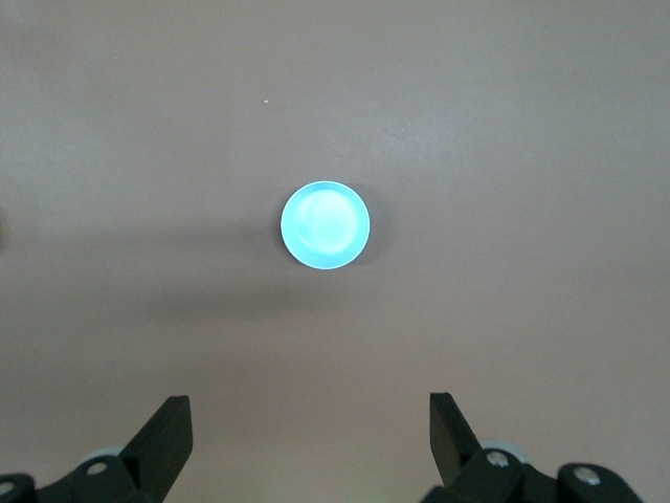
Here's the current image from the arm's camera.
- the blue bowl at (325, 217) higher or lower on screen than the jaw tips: higher
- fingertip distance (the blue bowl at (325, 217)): 438 millimeters
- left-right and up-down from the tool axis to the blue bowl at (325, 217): left 3 millimeters, up 62 millimeters
